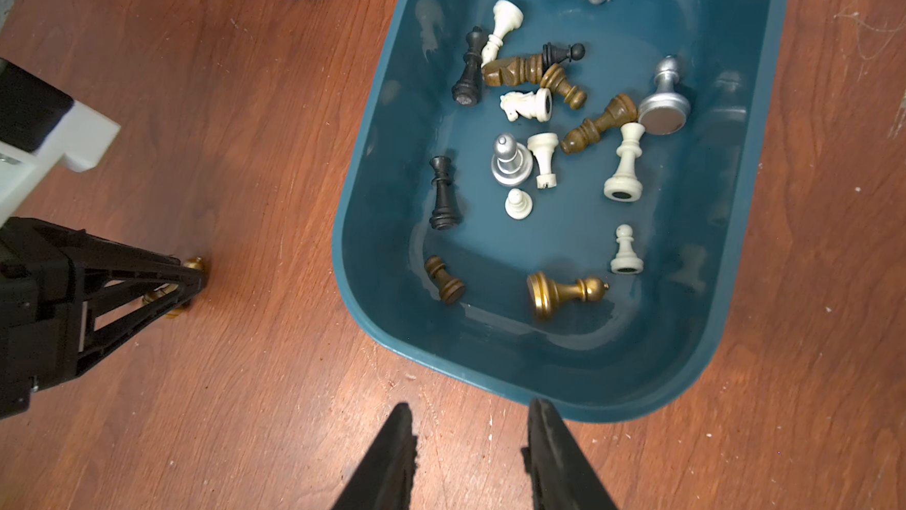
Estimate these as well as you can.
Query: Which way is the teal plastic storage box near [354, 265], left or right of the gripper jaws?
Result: left
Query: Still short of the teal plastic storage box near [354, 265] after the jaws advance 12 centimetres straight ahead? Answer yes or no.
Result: no
